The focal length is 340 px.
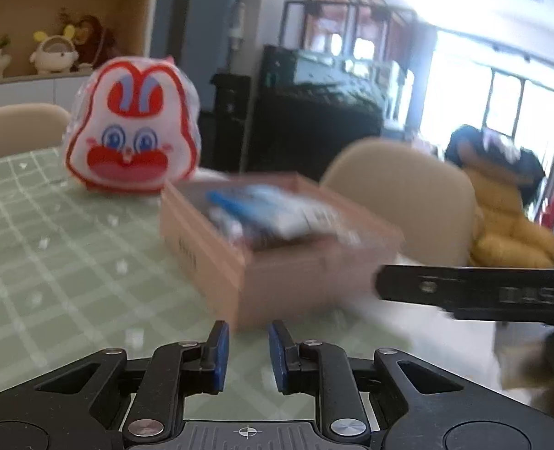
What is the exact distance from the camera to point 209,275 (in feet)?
0.940

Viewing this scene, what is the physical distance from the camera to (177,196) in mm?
340

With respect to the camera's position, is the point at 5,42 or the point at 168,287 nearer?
the point at 168,287

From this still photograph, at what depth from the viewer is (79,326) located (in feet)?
0.756

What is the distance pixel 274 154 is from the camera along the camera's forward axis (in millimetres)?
2414

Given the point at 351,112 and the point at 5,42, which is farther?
the point at 351,112

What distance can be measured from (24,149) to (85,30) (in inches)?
35.87

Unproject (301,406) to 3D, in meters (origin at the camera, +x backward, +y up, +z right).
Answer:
(-0.208, -0.121, 0.019)

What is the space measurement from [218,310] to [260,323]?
37 mm

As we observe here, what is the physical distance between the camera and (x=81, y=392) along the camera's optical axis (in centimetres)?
6.2

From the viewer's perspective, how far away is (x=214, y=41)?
259.0cm

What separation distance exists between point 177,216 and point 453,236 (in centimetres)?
57.1

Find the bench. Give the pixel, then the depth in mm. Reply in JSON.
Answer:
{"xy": [16, 264], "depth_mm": 280}

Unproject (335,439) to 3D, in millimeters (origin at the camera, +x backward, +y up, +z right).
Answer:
(-56, -40, 12)

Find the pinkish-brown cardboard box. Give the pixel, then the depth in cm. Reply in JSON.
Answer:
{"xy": [195, 259], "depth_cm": 30.7}

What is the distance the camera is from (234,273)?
0.249 metres

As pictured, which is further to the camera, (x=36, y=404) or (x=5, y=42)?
(x=5, y=42)

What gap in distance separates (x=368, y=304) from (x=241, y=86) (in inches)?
89.53

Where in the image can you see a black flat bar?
[493, 293]

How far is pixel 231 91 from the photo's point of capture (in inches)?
91.91
